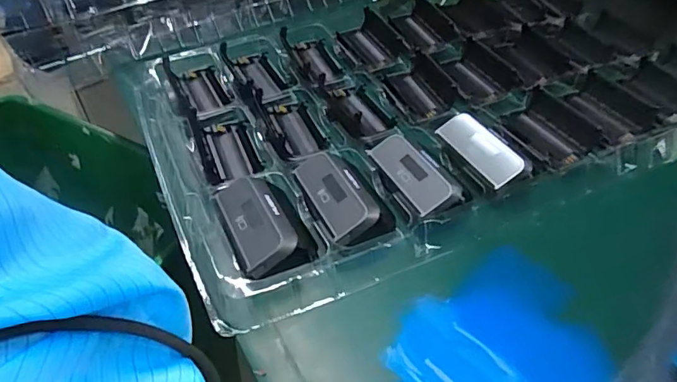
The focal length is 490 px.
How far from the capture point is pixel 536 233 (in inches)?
12.96

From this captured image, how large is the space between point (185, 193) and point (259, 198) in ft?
0.217

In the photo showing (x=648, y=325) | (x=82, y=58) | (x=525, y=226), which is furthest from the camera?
(x=82, y=58)

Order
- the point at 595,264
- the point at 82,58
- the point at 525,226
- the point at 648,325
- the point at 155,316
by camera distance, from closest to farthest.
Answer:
the point at 155,316
the point at 648,325
the point at 595,264
the point at 525,226
the point at 82,58

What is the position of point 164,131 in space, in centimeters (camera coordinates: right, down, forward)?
(-14.3, -4.9, 40.0)

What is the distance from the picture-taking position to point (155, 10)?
0.512 meters

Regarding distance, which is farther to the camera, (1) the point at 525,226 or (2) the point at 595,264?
(1) the point at 525,226

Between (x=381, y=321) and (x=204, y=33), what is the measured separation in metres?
0.378

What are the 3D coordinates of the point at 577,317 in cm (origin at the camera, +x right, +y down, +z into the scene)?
(13.8, 7.3, 28.1)

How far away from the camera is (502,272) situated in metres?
0.307

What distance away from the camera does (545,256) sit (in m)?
0.311

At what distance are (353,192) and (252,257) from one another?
77mm

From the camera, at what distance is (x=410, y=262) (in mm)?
311

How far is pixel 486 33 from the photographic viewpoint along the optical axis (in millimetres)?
496

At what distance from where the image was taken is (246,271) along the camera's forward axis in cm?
28.6

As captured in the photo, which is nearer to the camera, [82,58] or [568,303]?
[568,303]

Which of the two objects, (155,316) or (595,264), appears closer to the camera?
(155,316)

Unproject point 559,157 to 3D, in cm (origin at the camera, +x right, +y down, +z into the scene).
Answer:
(16.5, -2.5, 36.4)

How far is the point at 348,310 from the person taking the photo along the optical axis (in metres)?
0.289

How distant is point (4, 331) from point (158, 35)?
443mm

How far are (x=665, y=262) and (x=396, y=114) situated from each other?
21.7 cm

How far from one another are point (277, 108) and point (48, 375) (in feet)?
1.018

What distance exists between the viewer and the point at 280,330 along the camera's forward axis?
281mm
